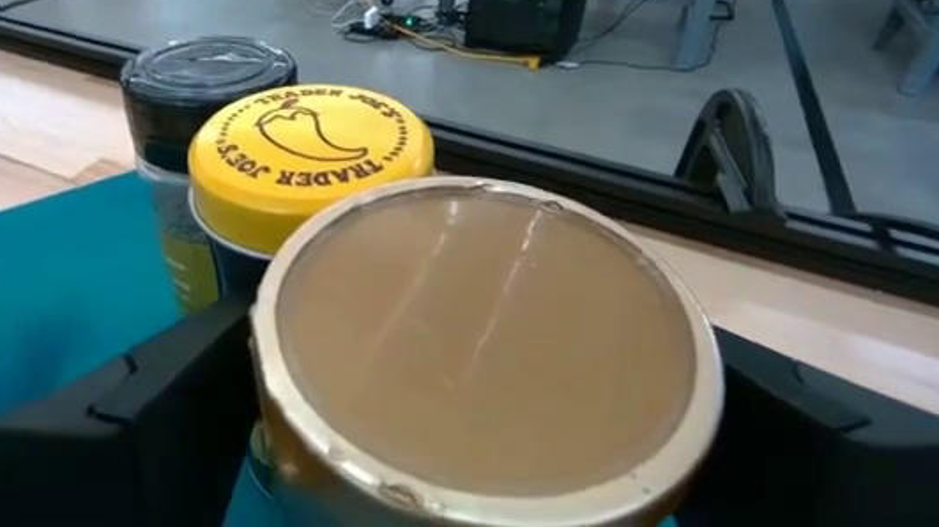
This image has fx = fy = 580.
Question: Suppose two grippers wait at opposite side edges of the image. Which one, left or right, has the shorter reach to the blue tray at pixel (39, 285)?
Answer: left

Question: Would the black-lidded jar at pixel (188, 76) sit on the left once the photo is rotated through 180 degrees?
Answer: no

